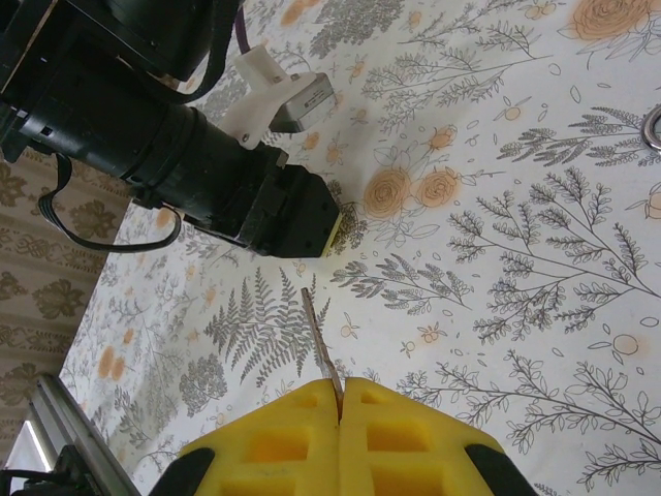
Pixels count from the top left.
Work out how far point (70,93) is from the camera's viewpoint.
Roughly 17.9 cm.
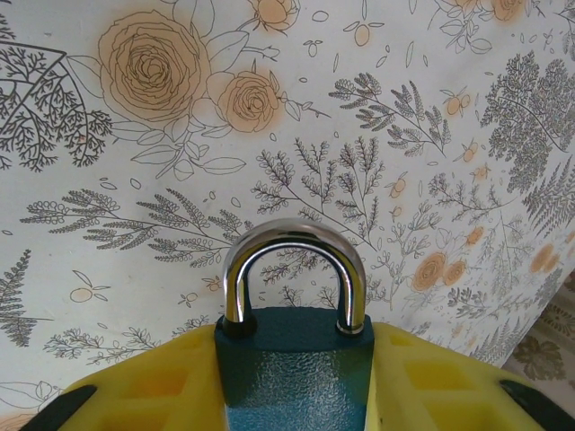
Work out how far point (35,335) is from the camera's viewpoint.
Roughly 15.5 cm.
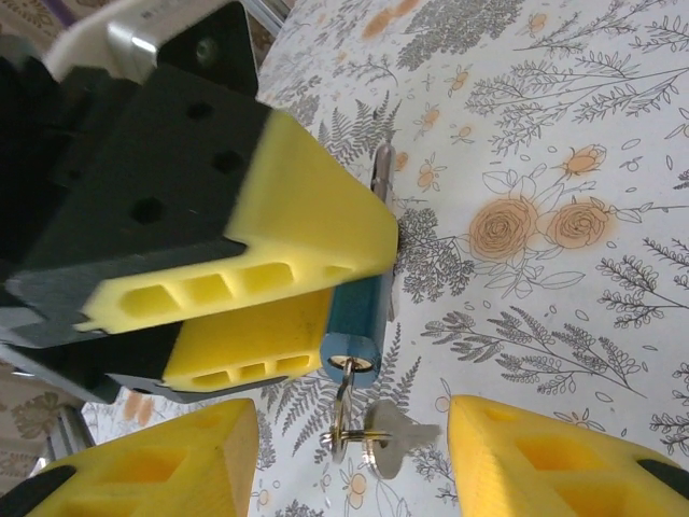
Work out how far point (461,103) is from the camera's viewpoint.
Roughly 31.2 cm.
